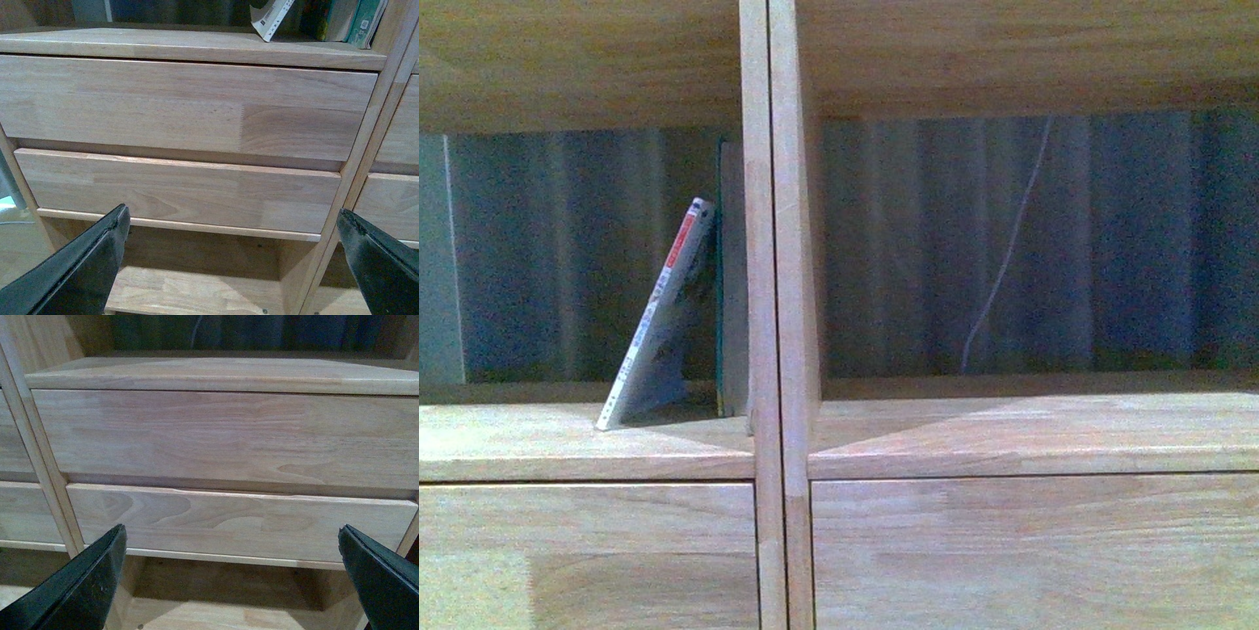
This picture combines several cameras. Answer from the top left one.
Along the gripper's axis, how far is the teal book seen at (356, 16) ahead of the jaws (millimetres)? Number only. 357
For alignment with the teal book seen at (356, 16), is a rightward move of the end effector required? Yes
